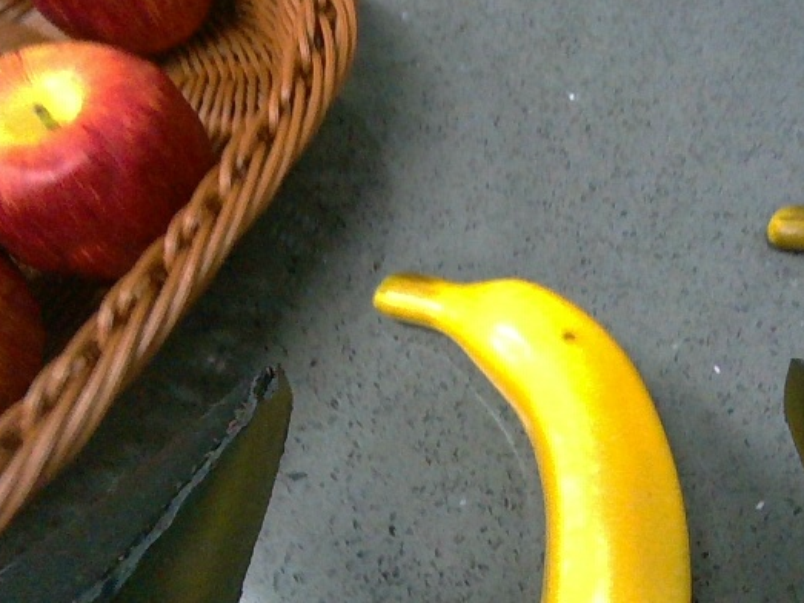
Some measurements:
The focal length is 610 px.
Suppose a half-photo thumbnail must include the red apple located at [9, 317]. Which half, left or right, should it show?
left

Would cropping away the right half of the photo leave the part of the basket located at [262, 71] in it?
yes

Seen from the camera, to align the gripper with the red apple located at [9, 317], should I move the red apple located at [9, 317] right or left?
right

